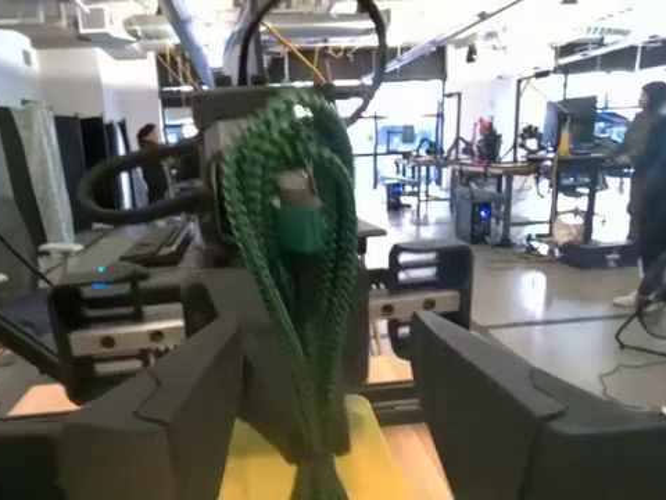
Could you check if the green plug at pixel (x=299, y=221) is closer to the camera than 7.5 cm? No.
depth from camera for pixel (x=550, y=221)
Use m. Around 4.321 m.
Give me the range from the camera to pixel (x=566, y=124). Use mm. Around 4100 mm.
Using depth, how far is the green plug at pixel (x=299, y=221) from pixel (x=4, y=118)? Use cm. Around 546.8 cm.
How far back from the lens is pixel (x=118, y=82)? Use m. Around 4.955 m.
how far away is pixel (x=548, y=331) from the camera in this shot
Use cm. Around 283.2 cm.
